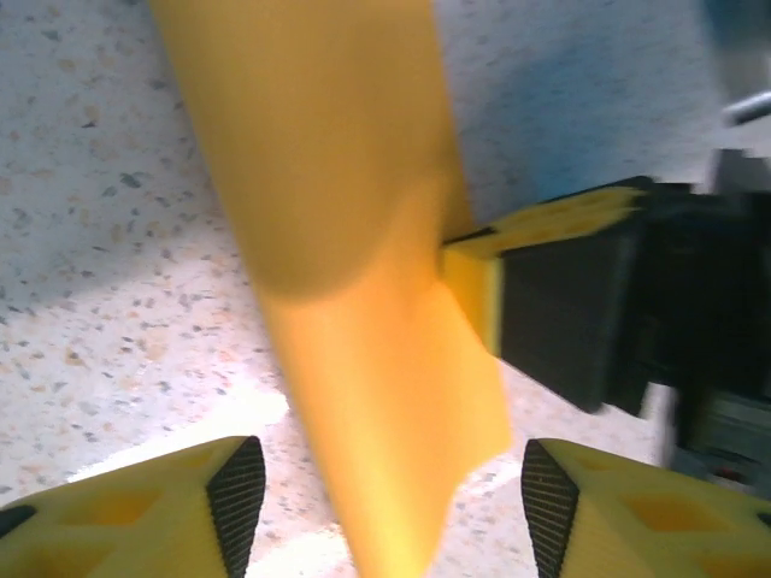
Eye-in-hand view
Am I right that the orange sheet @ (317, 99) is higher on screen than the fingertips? Yep.
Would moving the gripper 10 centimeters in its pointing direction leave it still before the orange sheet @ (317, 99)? Nope.
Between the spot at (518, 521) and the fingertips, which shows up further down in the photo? The spot at (518, 521).
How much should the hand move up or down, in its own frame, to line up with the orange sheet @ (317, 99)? Up: 6.0 centimeters.
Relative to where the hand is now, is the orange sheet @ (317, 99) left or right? Left.
